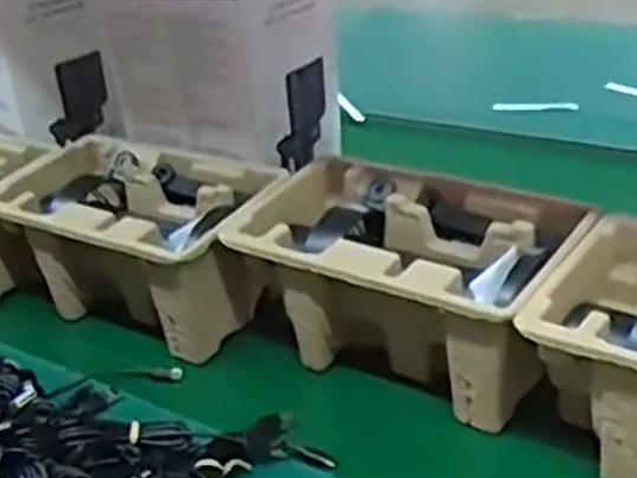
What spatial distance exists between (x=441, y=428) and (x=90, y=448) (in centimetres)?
23.7

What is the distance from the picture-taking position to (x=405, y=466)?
0.65 meters

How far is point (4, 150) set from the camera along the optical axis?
0.91 meters

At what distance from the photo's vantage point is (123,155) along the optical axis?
2.672ft

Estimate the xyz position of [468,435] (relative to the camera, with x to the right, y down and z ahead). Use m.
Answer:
(0.100, 0.132, 0.635)

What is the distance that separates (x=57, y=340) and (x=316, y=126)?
292mm

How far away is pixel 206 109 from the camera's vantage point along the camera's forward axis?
792 millimetres

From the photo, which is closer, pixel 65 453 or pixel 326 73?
pixel 65 453

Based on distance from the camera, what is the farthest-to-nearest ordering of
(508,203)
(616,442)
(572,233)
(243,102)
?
(243,102)
(508,203)
(572,233)
(616,442)

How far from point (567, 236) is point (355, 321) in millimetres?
153

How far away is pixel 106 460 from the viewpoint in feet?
1.94

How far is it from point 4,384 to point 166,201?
243mm

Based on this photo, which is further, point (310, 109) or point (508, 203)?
point (310, 109)

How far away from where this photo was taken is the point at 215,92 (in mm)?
782

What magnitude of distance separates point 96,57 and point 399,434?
0.47 m

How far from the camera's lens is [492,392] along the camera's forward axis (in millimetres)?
606

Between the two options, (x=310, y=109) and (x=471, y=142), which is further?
(x=471, y=142)

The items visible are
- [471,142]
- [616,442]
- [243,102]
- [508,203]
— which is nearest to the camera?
[616,442]

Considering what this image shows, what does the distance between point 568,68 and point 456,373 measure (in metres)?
0.77

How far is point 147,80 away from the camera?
804mm

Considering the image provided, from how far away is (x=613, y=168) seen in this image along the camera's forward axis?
1.11m

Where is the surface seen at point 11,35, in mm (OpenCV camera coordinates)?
(-283, -188, 861)

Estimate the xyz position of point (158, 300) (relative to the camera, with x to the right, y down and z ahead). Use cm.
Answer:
(-12.0, 4.6, 70.0)
